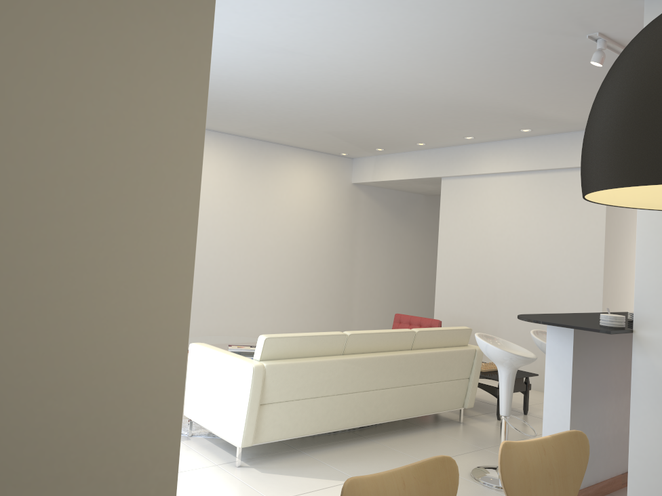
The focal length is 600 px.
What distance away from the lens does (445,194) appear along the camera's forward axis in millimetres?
8844

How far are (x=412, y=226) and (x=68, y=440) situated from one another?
32.0 ft

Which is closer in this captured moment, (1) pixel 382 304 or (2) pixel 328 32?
(2) pixel 328 32

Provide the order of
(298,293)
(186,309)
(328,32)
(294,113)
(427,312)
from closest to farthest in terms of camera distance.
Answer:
(186,309) < (328,32) < (294,113) < (298,293) < (427,312)

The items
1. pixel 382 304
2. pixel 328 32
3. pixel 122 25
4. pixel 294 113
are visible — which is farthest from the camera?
pixel 382 304

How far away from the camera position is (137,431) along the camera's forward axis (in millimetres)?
2057

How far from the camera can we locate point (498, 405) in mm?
6032

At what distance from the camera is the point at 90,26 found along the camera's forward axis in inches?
74.6

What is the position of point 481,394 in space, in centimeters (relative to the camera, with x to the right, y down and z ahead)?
(177, 171, 718)

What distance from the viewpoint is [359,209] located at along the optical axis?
10.5 meters

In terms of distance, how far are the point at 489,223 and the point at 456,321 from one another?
146 centimetres

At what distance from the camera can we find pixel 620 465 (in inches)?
173

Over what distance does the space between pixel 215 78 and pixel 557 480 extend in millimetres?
4829

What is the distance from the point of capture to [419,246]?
11.5 metres

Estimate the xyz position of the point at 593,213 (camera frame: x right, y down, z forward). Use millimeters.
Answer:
(3093, -414, 7098)

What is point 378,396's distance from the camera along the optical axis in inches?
197

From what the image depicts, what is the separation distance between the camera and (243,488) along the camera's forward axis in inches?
154

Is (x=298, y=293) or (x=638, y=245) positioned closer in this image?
(x=638, y=245)

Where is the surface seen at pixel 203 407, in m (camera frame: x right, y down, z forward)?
(-0.98, 1.22, 4.65)

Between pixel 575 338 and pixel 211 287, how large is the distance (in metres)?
5.80

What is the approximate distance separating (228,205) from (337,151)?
208 centimetres

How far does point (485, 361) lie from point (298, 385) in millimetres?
4416

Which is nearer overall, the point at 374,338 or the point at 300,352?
the point at 300,352
